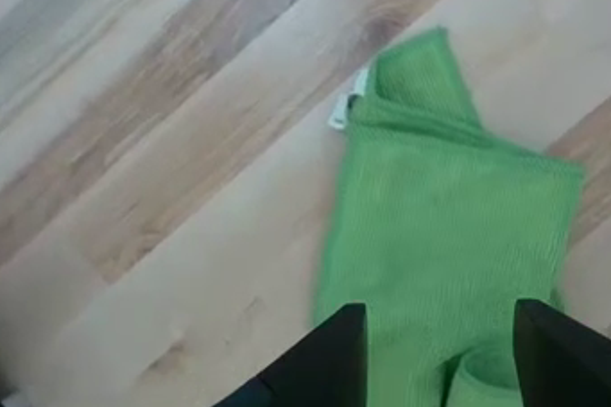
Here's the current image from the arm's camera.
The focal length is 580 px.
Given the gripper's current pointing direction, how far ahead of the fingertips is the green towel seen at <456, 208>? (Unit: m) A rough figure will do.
0.16 metres
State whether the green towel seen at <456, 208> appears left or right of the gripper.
right
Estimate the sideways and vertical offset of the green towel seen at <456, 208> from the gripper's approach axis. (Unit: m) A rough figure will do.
right 0.02 metres, down 0.03 metres
